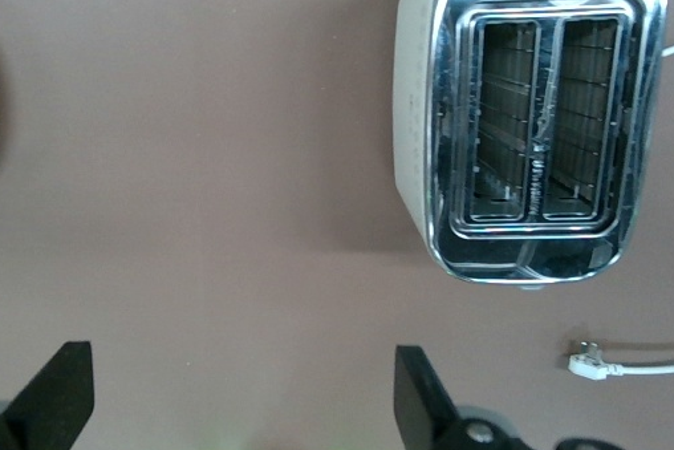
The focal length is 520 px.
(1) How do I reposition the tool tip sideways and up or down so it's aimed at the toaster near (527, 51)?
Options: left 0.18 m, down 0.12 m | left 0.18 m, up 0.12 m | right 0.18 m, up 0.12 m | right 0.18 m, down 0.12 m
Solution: right 0.18 m, up 0.12 m
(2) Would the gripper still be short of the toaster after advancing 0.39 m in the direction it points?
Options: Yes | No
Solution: No
